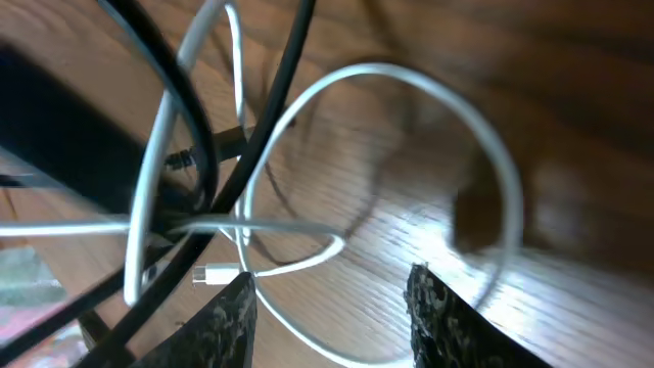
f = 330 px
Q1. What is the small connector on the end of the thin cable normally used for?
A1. Plugging into a device to charge it or transfer data.

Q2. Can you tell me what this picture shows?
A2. A close-up of tangled white and black cables on a wooden surface, with the dark ridged tips of a gripper at the bottom edge.

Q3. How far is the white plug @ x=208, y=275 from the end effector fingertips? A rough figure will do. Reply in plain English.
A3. approx 140 mm

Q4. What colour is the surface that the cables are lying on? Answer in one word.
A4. Brown

